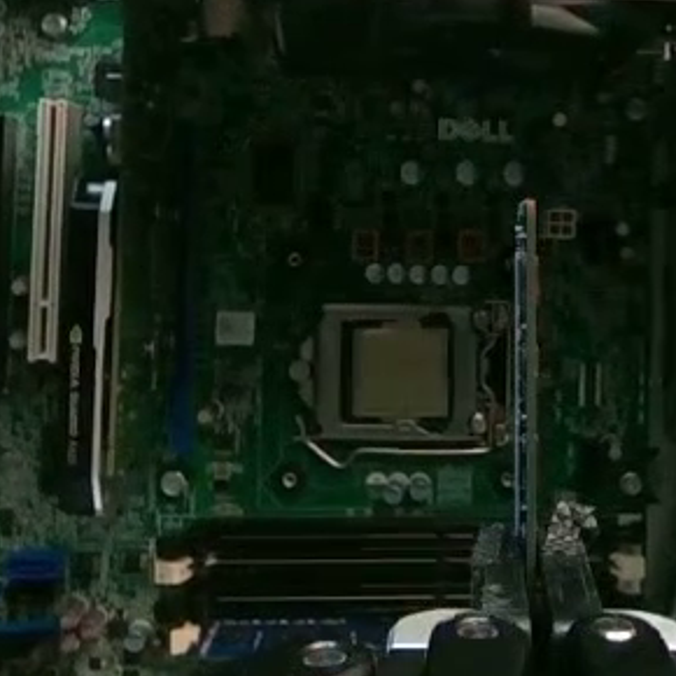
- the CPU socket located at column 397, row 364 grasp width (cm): 5.5
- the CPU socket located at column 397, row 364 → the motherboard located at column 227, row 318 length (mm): 60
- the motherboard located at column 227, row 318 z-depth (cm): 31.6
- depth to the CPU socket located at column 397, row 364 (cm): 31.5
